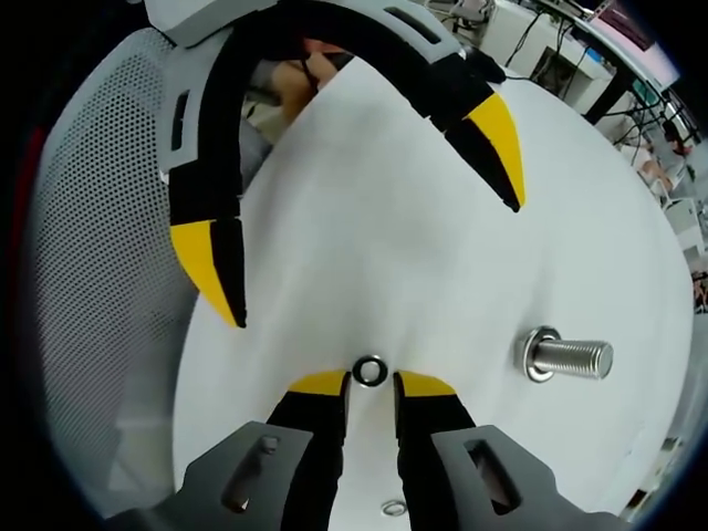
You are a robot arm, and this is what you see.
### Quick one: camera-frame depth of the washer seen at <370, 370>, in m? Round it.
about 0.12 meters

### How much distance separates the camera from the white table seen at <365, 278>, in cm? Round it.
about 13 centimeters

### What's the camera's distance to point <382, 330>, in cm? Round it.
about 13 centimeters

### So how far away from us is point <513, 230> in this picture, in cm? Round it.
about 14 centimeters

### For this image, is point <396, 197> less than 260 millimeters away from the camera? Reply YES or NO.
YES

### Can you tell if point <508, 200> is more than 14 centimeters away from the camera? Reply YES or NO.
NO

